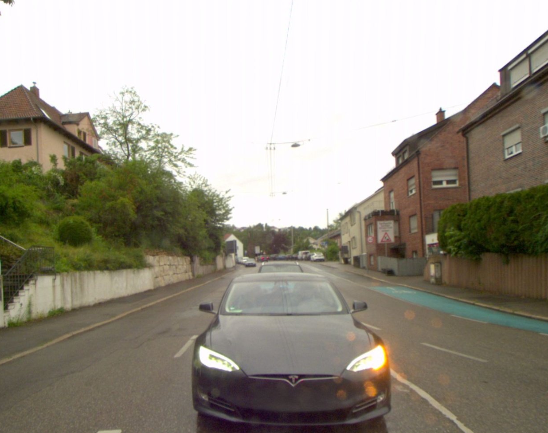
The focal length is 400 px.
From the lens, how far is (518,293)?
15.5 metres

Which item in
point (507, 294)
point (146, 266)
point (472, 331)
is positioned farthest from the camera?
point (146, 266)

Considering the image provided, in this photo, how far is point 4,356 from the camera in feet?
25.0

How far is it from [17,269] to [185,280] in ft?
68.9

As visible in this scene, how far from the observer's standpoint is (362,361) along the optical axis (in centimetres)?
363

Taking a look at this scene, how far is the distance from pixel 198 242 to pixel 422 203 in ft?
68.0

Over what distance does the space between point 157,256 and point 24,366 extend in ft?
65.0

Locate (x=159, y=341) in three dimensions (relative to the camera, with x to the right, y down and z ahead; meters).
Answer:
(-2.71, 2.90, 8.88)

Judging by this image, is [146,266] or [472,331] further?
[146,266]

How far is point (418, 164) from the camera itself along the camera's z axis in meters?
31.1

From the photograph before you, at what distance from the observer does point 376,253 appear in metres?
35.2

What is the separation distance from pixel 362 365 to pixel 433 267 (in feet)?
65.0

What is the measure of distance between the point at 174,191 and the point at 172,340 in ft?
71.6

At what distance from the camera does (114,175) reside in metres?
24.4

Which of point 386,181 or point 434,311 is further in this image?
point 386,181

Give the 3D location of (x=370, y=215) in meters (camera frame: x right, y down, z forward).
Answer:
(8.20, 0.13, 36.92)

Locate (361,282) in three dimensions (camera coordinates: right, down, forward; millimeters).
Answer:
(5375, 4301, 26097)

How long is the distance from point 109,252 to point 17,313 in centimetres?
958

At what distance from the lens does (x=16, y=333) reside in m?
9.94

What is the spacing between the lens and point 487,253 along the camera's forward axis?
17.6m

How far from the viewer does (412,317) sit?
12.1 meters

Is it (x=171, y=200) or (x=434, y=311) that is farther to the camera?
(x=171, y=200)

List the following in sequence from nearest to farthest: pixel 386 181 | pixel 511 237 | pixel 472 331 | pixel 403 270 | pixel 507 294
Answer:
1. pixel 472 331
2. pixel 511 237
3. pixel 507 294
4. pixel 403 270
5. pixel 386 181
